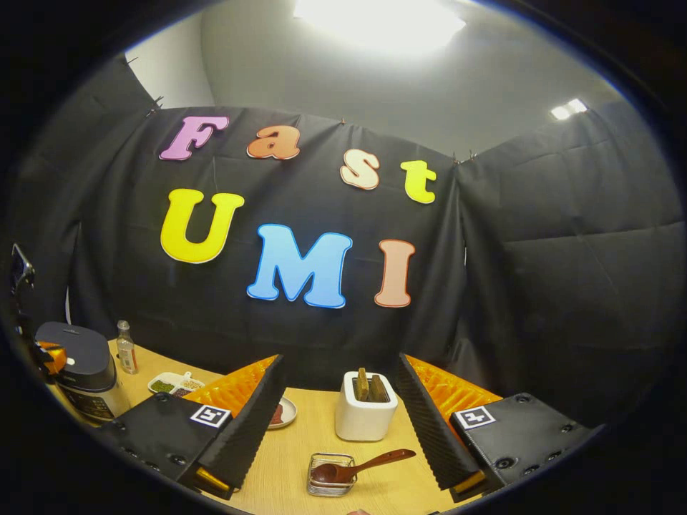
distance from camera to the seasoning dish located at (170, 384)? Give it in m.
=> Roughly 0.430 meters.
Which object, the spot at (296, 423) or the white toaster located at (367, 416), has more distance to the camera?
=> The spot at (296, 423), I'd say.
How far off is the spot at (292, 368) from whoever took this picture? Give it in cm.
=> Looks like 76.7 centimeters.
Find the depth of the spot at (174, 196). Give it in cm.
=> Roughly 76.0 centimeters from the viewpoint.
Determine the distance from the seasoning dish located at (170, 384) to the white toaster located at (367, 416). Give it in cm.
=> Straight line: 57.2 centimeters.
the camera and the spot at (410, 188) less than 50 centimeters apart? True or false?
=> false
